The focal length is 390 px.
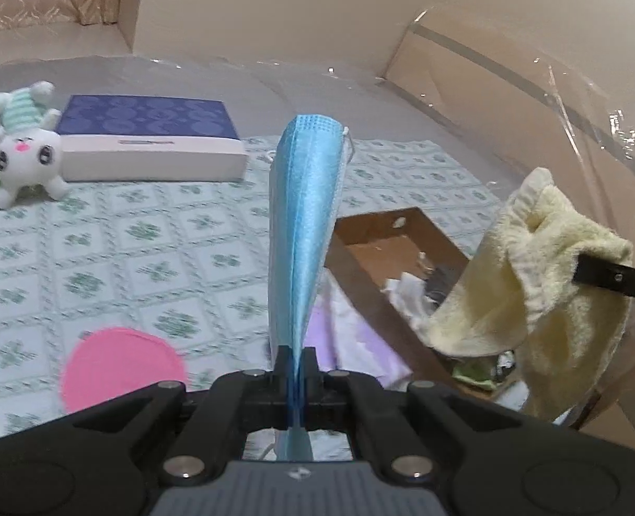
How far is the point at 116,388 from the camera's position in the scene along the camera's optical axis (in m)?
0.228

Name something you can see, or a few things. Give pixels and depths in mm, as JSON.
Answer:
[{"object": "white plush bunny", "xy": [23, 148], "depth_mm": 431}, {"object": "blue-topped flat box", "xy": [150, 135], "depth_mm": 620}, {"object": "patterned bed cover", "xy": [47, 269], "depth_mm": 417}, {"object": "brown cardboard box", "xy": [392, 227], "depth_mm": 680}, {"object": "blue face mask", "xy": [306, 221], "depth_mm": 155}]

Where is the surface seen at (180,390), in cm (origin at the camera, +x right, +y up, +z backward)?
(-3.4, -3.3, -8.8)

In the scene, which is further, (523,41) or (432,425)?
(523,41)

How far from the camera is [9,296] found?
0.364 meters

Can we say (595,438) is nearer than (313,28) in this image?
Yes

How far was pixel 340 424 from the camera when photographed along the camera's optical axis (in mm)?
97

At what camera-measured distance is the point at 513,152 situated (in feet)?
4.434

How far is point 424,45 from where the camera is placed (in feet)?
5.282

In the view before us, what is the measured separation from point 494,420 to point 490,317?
19.3 centimetres

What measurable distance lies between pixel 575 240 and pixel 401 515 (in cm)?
24.9

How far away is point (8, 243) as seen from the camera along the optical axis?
1.368ft

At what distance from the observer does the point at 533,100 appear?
124.7 centimetres

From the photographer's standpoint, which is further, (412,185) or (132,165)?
(412,185)

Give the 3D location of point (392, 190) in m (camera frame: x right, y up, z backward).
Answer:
(0.167, 0.149, -0.845)

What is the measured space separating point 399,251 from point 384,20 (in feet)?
4.673

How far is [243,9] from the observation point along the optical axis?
123.0 centimetres

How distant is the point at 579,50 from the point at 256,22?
4.127 feet
